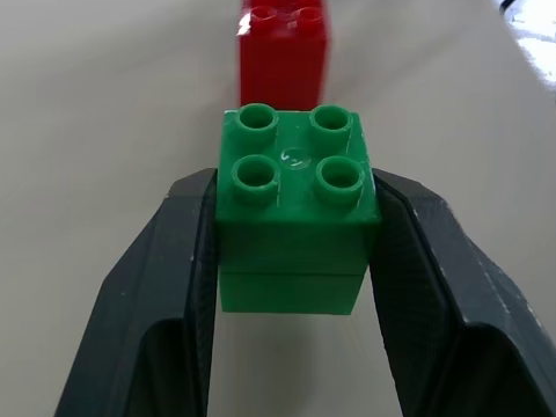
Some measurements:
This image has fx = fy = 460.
| straight-line distance the red cube at pixel [283, 26] to the green cube at pixel [298, 211] | 0.09m |
| the green cube at pixel [298, 211] width estimate | 0.03m |
| closer to viewer the red cube at pixel [283, 26] vs the green cube at pixel [298, 211] | the green cube |
